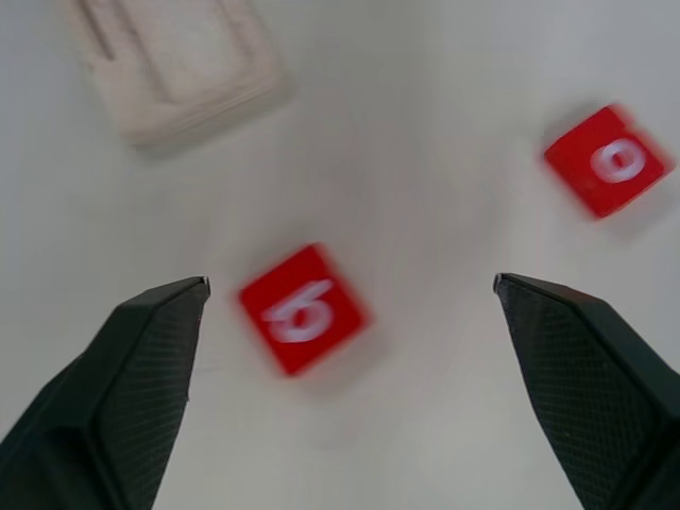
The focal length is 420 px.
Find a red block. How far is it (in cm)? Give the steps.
Location: (606, 159)
Endpoints: (578, 125), (639, 194)
Size in the image = √((639 - 578)² + (194 - 125)²) = 92 px
True size ≈ 3.3 cm
Depth = focal length × true size / size in the image = 420 × 3.3 / 92 = 15.1 cm
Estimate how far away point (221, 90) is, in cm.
14.8
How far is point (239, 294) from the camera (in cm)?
13.9
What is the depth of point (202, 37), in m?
0.15
